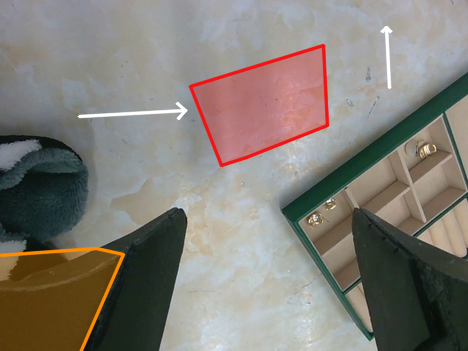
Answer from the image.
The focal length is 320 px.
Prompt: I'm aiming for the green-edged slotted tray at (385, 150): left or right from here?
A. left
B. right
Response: B

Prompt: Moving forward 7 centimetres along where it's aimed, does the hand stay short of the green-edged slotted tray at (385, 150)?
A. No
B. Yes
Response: B

